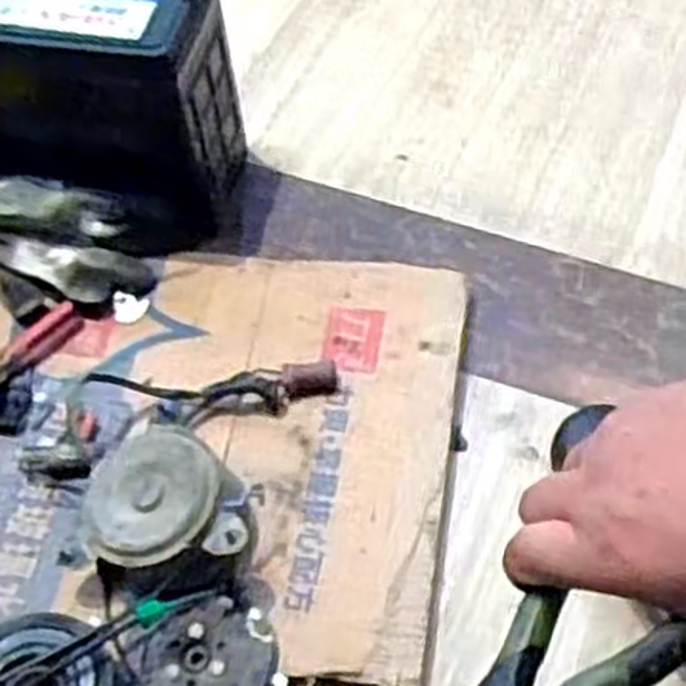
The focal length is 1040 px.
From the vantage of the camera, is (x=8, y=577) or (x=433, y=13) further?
(x=433, y=13)

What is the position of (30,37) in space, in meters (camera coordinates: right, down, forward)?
(-0.234, -0.228, 0.810)

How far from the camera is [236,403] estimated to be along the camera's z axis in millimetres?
822

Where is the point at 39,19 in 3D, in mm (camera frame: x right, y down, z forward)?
(-231, -247, 825)

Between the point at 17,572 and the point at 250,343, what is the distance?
252 mm

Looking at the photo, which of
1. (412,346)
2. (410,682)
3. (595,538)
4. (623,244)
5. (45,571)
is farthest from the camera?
(623,244)

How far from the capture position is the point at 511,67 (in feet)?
3.54

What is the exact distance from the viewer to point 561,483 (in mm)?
394

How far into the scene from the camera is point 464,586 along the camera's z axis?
29.70 inches

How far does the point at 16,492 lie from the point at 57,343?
13.7 centimetres

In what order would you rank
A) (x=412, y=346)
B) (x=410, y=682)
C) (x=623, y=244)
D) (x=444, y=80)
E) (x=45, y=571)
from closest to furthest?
1. (x=410, y=682)
2. (x=45, y=571)
3. (x=412, y=346)
4. (x=623, y=244)
5. (x=444, y=80)

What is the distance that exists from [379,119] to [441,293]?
9.98 inches

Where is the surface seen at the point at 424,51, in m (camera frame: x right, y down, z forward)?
(0.086, -0.305, 1.102)

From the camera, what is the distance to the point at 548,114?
3.383 ft

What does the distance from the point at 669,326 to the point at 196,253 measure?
413mm

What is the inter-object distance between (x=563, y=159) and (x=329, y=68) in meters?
0.26

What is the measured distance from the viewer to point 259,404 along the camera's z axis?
822mm

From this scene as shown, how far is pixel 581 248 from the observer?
0.93 metres

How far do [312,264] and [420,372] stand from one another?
154 millimetres

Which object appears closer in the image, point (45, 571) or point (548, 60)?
point (45, 571)

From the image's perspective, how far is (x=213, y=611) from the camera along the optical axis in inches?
28.27

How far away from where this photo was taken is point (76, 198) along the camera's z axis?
89.2 cm

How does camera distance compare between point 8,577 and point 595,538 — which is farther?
point 8,577
